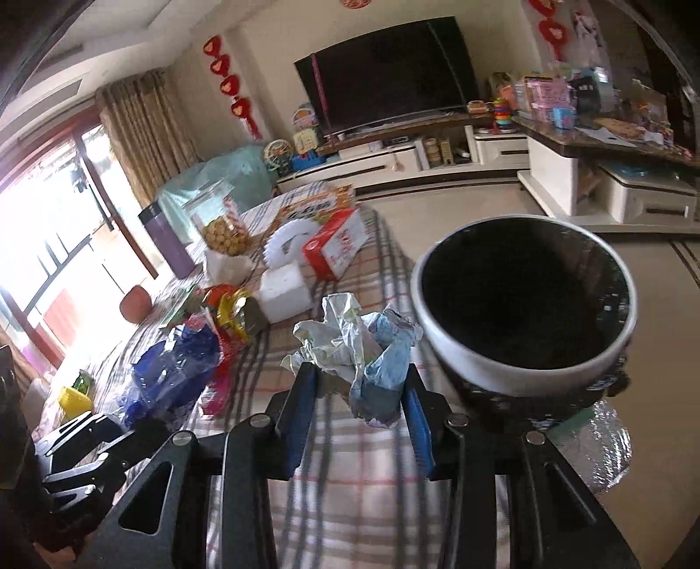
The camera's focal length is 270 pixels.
Give the depth of pixel (411,162) relative to the camera. Answer in centimetres. Format: JSON
Answer: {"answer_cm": 160}
How much distance separates the camera from pixel (279,500)? Answer in centimetres. Format: JSON
Answer: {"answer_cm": 14}
I'm wondering how far pixel (547,286) is from pixel (185,369). Answer in centimetres. Format: JSON
Answer: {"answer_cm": 35}
Camera distance of pixel (185,369)? Answer in centimetres. Format: JSON
Answer: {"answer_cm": 15}
Give me the range from the camera to pixel (547,286). Answer in centimetres. Format: JSON
Answer: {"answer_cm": 25}
distance from camera to pixel (533,450)? Answer in centimetres. Format: JSON
Answer: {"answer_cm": 6}
Quick one: depth of pixel (448,353)? Answer in centimetres. Format: JSON
Answer: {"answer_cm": 17}
